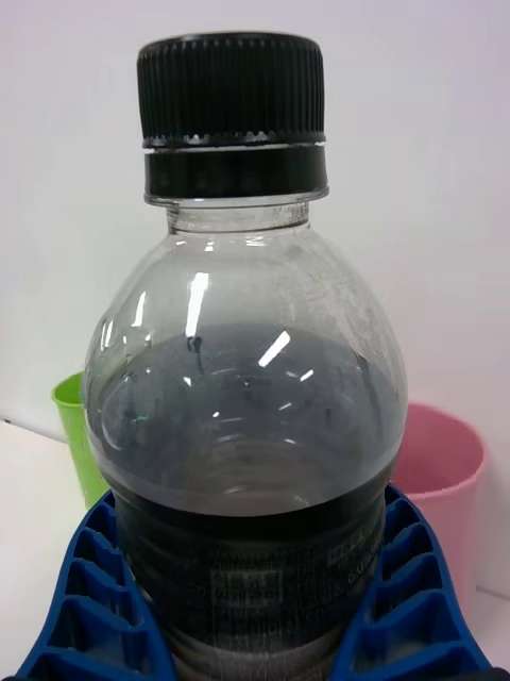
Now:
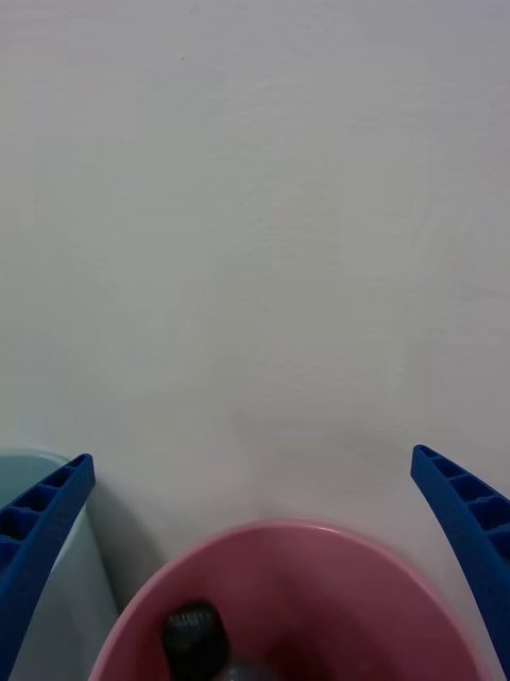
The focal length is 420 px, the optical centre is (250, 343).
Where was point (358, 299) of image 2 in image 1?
[430, 274]
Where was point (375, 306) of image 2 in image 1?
[438, 277]
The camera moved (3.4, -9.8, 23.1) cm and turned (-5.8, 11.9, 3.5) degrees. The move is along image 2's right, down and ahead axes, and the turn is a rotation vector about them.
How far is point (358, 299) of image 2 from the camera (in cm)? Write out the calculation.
Same point in image 1: (430, 274)
Lens distortion: small
Without the rotation = (430, 274) rotated by (5.8, -11.9, -3.5) degrees = (331, 227)
Shift in y = 227 − 299 = -72 px
Pixels from centre = 227 − 343 = -116 px
Depth = (focal length × move down − pixels from centre × move ahead) ÷ shift = (420 × (-9.8) − (-116) × 23.1) ÷ (-72) = (-4116 − (-2679.6)) ÷ (-72) = -1436.4 ÷ (-72) = 20.0 cm
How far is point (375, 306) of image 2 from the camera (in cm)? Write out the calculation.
Same point in image 1: (438, 277)
Lens distortion: small
Without the rotation = (438, 277) rotated by (5.8, -11.9, -3.5) degrees = (338, 230)
Shift in y = 230 − 306 = -76 px
Pixels from centre = 230 − 343 = -113 px
Depth = (focal length × move down − pixels from centre × move ahead) ÷ shift = (420 × (-9.8) − (-113) × 23.1) ÷ (-76) = (-4116 − (-2610.3)) ÷ (-76) = -1505.7 ÷ (-76) = 19.8 cm
